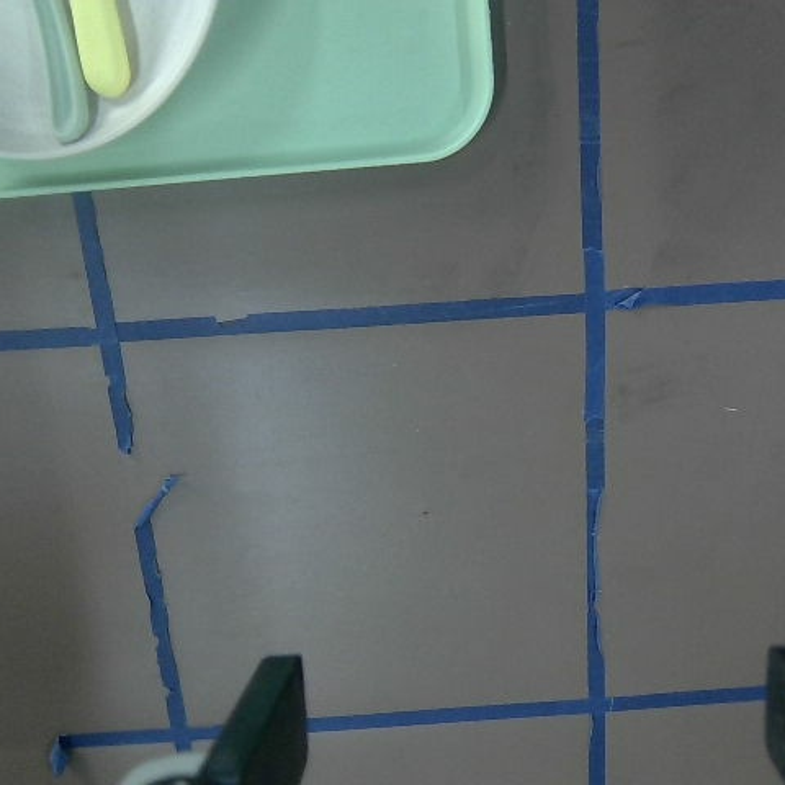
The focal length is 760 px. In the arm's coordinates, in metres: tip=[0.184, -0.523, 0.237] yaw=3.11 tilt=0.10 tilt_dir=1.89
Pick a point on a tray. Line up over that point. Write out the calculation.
Tray: pixel (298, 85)
Where the gripper would land: (483, 414)
Gap right in the picture ≈ -0.081 m
Gap up in the picture ≈ 0.160 m
Picture right, in the arm's axes = (cos(yaw), sin(yaw)) = (cos(3.11), sin(3.11)) = (-1.000, 0.032)
Picture up, in the arm's axes = (-sin(yaw), cos(yaw)) = (-0.032, -1.000)
Move = gap right × picture right + gap up × picture up = -0.081 × (-1.000, 0.032) + 0.160 × (-0.032, -1.000) = (0.076, -0.163) m
Target = tip + move = (0.184, -0.523) + (0.076, -0.163) = (0.260, -0.686) m
Distance to move = √(0.076² + (-0.163)²) = 0.180 m
Lined up before moving (within 0.02 m)? 0.180 ≥ 0.02, so no
